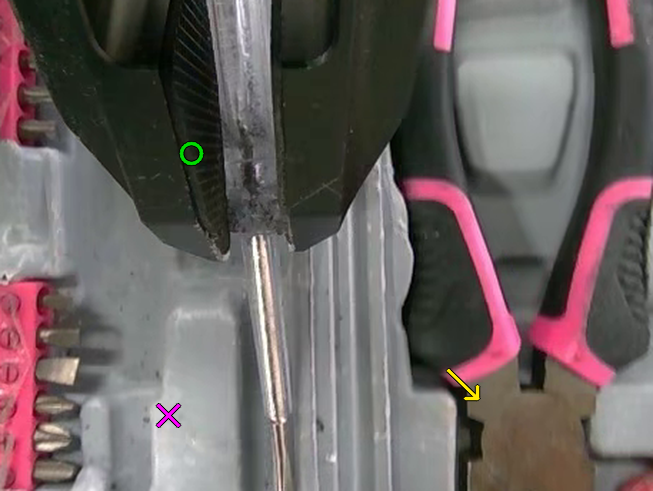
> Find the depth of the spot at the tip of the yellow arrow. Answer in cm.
11.6
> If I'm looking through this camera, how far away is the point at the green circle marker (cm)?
7.0
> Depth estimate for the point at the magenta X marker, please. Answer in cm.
11.7
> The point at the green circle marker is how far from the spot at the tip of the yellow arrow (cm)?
7.9
